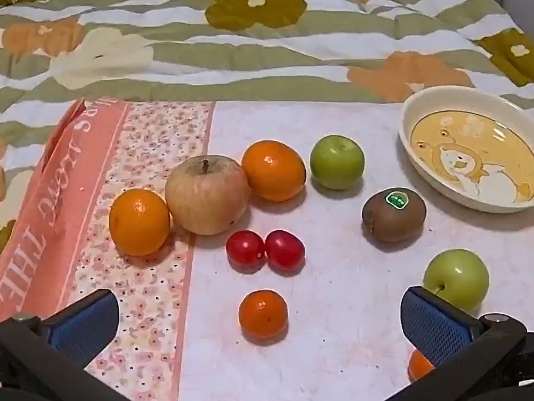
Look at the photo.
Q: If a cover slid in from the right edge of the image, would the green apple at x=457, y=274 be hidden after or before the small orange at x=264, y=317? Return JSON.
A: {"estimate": "before"}
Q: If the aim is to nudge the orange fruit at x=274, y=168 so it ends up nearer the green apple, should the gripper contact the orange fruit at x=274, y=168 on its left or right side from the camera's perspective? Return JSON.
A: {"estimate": "left"}
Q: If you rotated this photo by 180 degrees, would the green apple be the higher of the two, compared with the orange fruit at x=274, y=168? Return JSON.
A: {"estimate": "yes"}
